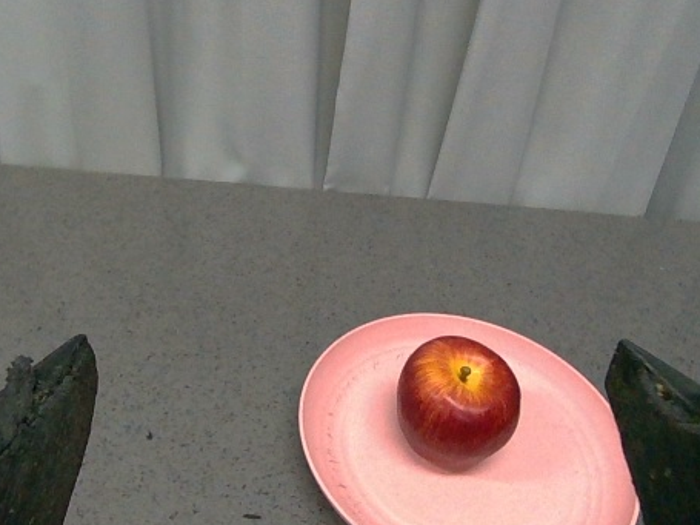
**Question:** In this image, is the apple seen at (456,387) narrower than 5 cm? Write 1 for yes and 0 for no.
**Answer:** 0

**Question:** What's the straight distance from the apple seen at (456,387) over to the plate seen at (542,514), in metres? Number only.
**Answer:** 0.100

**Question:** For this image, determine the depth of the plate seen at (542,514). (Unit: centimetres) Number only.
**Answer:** 38.7

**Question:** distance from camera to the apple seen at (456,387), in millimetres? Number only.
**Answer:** 384

